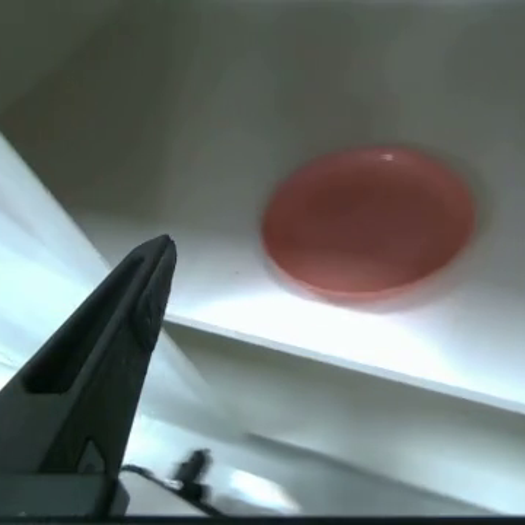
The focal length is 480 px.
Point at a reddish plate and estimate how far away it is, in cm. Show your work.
Pixel: (368, 218)
Opposite edges: (263, 223), (473, 223)
Size in the image = 473 - 263 = 210 px
Real size ≈ 16.6 cm
Distance from the camera = focal length × real size / size in the image = 480 × 16.6 / 210 = 37.9 cm
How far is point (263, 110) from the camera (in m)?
0.497
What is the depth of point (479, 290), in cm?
34.3
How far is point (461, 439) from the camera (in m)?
0.554
